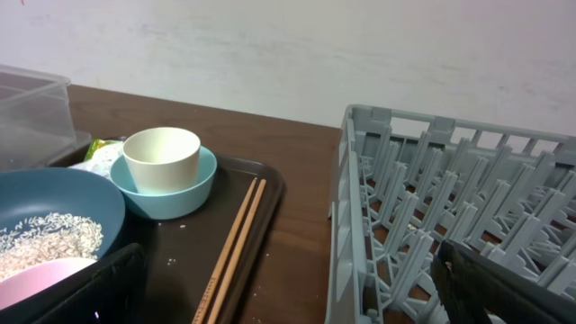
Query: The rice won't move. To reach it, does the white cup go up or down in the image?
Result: Down.
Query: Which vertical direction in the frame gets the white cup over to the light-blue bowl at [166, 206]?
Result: Down.
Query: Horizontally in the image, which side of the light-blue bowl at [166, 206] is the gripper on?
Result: Right.
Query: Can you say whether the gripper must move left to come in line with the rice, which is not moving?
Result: Yep.
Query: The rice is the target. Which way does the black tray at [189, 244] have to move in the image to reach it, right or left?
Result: Left.
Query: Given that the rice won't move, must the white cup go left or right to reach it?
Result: Left.
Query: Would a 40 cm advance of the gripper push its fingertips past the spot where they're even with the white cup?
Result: Yep.
